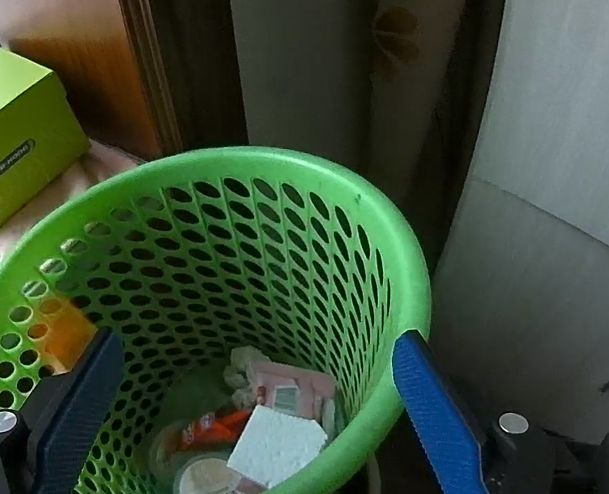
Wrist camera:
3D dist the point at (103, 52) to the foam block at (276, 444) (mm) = 326
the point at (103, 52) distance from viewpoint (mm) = 276
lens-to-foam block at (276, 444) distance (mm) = 294
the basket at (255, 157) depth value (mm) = 295
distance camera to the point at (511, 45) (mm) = 316
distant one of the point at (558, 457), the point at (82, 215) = point at (82, 215)
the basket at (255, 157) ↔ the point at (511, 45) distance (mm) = 250
